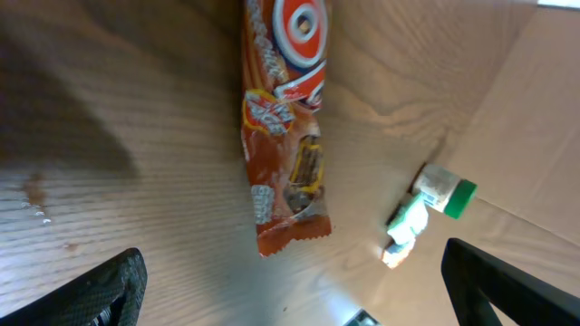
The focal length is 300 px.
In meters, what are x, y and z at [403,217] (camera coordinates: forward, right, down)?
(0.490, 0.194, 0.094)

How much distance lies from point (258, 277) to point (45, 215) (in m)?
0.169

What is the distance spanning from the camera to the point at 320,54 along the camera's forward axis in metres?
0.121

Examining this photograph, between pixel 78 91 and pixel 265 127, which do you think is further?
pixel 265 127

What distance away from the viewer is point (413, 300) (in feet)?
2.380

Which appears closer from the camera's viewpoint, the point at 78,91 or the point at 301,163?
the point at 78,91

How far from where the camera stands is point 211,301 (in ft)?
0.666

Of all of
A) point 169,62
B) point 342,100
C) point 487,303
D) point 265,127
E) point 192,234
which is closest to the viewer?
point 487,303

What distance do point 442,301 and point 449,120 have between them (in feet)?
1.489

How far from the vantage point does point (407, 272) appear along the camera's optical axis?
73.4cm

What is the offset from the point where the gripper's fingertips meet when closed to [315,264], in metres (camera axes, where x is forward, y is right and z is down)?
(0.233, 0.032, 0.080)

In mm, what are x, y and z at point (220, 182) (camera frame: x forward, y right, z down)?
(155, -35, 11)

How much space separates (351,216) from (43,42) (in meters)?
0.311

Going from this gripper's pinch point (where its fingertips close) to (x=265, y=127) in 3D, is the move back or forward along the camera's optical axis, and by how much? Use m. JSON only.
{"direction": "forward", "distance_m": 0.038}

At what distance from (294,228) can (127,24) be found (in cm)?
11.0

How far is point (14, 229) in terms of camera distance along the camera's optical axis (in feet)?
0.310

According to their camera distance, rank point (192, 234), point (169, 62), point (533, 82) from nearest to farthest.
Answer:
point (169, 62) → point (192, 234) → point (533, 82)

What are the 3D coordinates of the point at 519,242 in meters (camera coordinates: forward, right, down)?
(0.600, 0.479, 0.166)

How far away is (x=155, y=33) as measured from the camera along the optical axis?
9.9 cm

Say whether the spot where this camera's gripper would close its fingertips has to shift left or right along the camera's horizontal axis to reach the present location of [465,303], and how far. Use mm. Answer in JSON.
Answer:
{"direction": "right", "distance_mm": 52}

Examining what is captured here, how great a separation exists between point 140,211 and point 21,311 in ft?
0.218

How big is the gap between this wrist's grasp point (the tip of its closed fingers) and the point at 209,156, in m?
0.070

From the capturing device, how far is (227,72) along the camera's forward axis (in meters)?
0.127

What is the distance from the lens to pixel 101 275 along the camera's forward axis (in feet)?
0.247

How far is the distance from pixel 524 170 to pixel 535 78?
0.611 feet

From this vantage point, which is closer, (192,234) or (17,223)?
(17,223)

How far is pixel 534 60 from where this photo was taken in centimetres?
58.2
